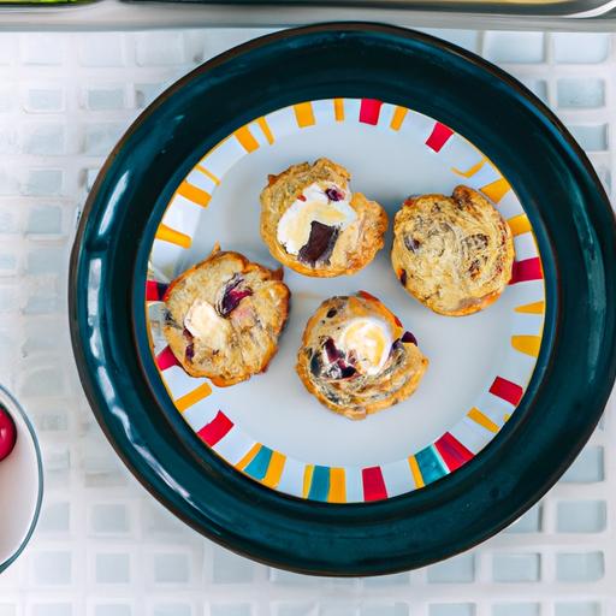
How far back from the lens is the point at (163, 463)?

23.6 in.

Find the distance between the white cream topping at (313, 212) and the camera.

23.1 in.

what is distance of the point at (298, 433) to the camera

24.1 in.

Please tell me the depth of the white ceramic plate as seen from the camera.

24.2 in.

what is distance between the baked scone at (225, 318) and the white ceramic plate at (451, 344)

4.6 in.

